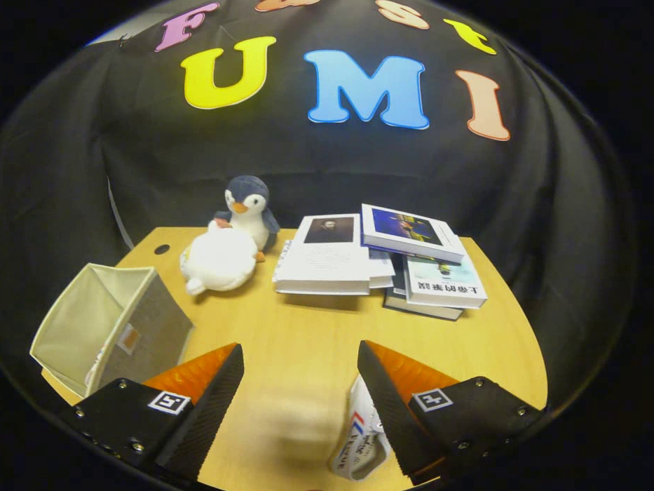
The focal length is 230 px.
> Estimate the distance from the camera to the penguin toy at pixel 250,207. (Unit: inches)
~19.5 inches
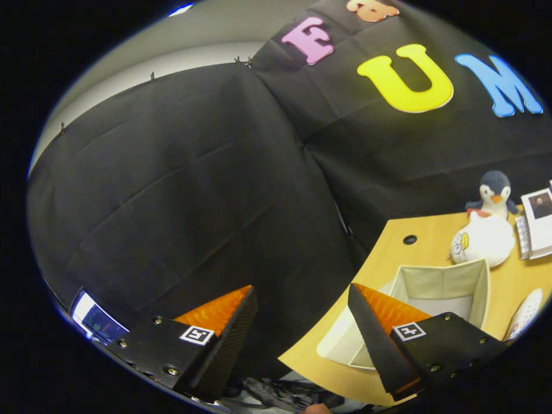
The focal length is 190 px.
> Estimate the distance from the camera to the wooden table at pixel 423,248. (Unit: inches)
~19.2 inches
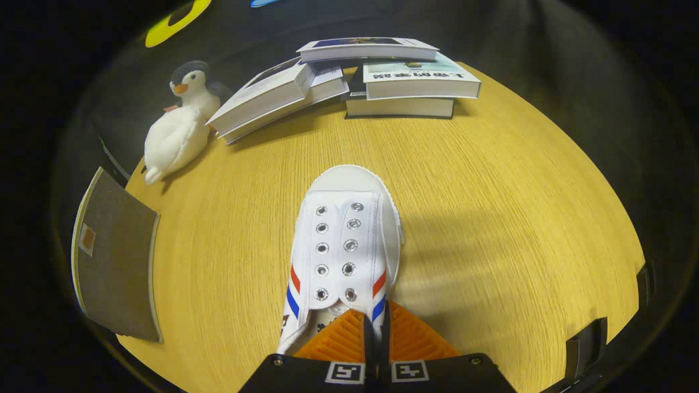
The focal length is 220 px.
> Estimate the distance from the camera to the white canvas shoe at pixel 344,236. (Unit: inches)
~5.9 inches
